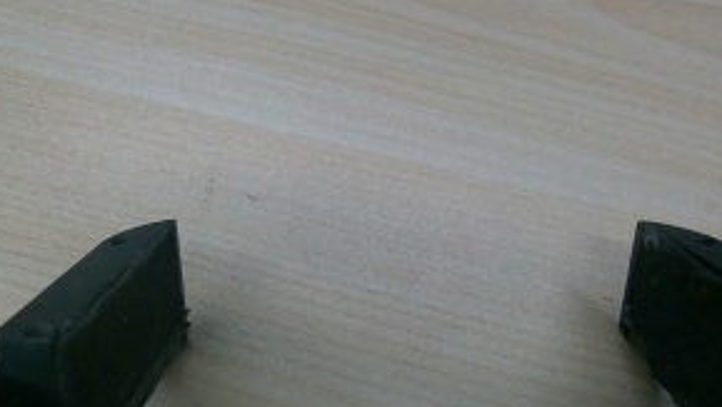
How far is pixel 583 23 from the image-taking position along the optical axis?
0.469 feet

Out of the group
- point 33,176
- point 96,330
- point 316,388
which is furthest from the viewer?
point 33,176

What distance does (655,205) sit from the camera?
11.6 cm

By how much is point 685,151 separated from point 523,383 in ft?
0.222

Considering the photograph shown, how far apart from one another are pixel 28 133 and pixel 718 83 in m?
0.165

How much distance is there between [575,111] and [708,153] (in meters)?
0.030

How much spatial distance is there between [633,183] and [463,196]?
0.123 feet

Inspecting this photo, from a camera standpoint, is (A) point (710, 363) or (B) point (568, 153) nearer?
(A) point (710, 363)

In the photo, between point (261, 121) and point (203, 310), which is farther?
point (261, 121)

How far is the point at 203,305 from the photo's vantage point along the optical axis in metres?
0.104

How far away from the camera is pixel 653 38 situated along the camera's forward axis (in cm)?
14.0

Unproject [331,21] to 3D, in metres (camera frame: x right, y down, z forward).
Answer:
(-0.008, -0.048, 0.143)

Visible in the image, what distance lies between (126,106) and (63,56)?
25 mm

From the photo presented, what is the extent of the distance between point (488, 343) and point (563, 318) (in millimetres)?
16

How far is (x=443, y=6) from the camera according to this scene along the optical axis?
146 mm

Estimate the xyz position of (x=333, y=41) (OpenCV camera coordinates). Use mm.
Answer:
(-7, -41, 139)

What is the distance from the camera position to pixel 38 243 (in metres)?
0.110

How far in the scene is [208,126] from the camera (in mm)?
126

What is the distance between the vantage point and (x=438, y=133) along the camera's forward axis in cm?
12.5

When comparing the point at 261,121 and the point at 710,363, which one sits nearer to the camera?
the point at 710,363

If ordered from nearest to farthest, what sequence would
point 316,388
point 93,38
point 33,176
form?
point 316,388
point 33,176
point 93,38

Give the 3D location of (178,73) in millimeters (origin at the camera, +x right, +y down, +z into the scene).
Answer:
(-45, -32, 134)

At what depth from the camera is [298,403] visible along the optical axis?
0.095m
